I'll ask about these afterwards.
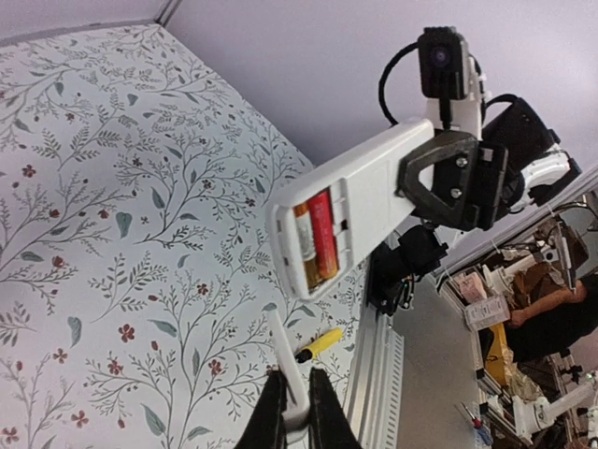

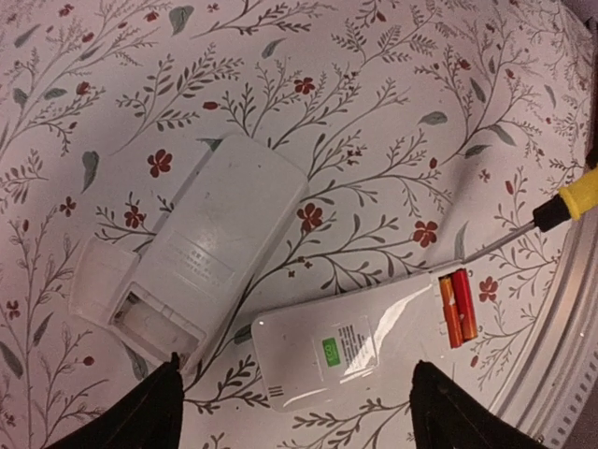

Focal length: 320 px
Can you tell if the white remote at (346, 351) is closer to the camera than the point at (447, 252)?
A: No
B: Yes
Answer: B
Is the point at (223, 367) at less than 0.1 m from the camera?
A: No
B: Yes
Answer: A
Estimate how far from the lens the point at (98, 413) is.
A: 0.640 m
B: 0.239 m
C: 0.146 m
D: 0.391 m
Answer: C
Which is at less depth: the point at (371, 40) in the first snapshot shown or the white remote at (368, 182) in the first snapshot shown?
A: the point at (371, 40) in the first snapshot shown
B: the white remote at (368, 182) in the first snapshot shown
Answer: B
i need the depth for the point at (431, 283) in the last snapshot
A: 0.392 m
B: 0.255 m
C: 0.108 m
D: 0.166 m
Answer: D
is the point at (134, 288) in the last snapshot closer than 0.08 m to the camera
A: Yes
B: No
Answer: B
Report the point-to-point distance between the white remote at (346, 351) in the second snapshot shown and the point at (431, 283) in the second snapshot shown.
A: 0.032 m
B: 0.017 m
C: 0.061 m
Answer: C
